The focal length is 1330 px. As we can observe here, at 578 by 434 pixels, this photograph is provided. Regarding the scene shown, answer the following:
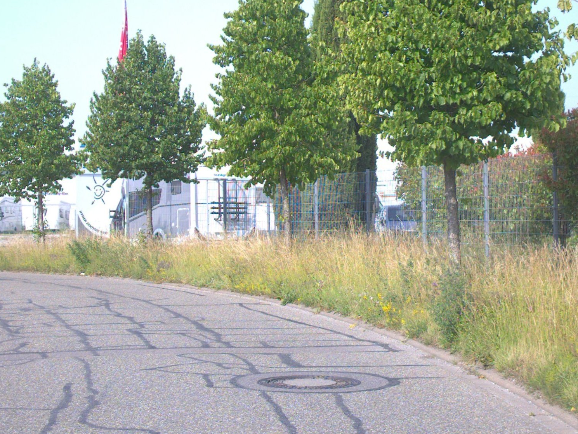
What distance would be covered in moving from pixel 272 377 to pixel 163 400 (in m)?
1.59

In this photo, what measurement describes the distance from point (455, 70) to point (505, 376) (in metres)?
4.92

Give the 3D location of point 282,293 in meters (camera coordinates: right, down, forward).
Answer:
(-0.11, 1.20, 20.98)

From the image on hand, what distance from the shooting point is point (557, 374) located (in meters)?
10.2

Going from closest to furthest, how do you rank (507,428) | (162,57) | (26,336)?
(507,428), (26,336), (162,57)

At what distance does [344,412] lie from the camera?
9.54m

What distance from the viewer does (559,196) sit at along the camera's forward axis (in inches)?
871

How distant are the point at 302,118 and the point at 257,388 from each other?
1290 centimetres

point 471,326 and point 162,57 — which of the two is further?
point 162,57

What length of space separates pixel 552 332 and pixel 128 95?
2137 centimetres

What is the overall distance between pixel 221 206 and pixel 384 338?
1025 inches

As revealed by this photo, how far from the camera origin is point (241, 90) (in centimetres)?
2349

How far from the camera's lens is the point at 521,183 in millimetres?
23151

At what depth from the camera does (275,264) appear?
919 inches

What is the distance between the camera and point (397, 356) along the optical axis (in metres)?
13.2

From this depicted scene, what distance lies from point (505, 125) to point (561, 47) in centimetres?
130

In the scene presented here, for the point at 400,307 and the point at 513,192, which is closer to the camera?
the point at 400,307

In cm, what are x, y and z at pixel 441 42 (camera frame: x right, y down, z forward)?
(174, -198, 1515)

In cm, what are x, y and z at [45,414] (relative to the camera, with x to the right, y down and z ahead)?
(-176, 142, 958)

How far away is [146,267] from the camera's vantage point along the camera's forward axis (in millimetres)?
29156

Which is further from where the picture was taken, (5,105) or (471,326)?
(5,105)

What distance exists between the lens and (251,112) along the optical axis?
79.4 ft

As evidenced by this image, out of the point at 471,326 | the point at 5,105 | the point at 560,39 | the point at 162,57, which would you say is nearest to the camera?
the point at 471,326
